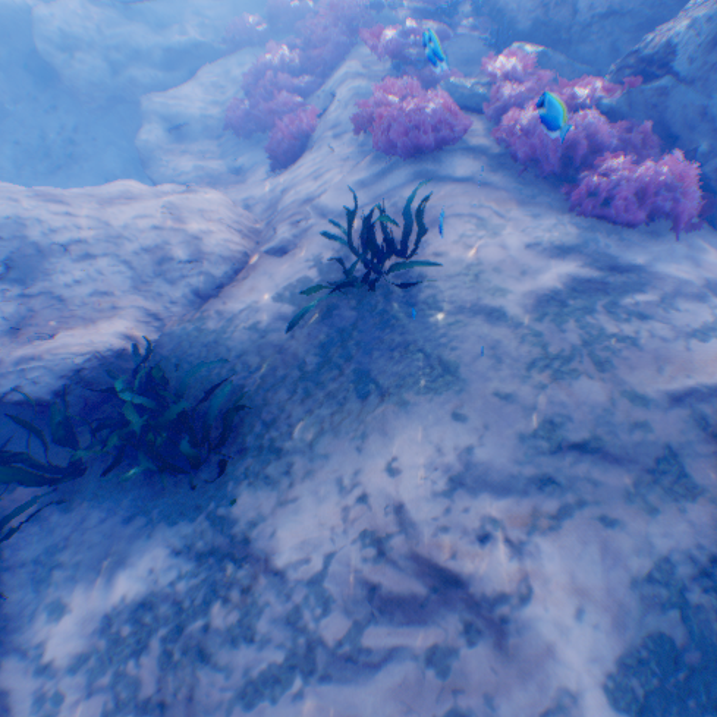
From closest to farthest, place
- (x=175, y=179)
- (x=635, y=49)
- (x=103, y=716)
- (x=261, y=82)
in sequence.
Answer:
(x=103, y=716) < (x=635, y=49) < (x=175, y=179) < (x=261, y=82)

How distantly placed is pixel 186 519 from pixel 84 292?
3.92 metres

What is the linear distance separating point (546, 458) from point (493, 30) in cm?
979

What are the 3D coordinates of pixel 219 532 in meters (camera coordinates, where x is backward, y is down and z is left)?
(-4.72, 1.70, 1.35)

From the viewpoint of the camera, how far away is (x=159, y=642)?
4383 millimetres

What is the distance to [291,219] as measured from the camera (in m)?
7.55

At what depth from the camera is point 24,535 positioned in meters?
5.19

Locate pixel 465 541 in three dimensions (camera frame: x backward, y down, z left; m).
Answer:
(-3.95, 1.53, -0.91)

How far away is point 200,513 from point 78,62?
49.1ft

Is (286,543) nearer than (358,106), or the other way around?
(286,543)

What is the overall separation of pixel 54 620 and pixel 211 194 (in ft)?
22.3

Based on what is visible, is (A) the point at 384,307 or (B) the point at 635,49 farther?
(B) the point at 635,49

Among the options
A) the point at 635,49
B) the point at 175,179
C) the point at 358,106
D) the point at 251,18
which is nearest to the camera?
the point at 635,49

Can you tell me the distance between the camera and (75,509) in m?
5.26

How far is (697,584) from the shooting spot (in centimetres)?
347

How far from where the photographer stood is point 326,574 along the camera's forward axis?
4.18m

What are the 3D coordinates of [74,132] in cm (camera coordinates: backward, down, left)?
(-1574, -747, 933)

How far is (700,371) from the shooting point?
4510 mm

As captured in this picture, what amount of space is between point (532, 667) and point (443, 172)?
6212 millimetres

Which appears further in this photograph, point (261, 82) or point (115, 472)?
point (261, 82)

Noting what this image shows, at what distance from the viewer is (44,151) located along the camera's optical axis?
15371mm

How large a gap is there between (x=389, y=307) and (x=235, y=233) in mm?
3593

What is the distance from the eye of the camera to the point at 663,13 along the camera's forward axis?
811 cm
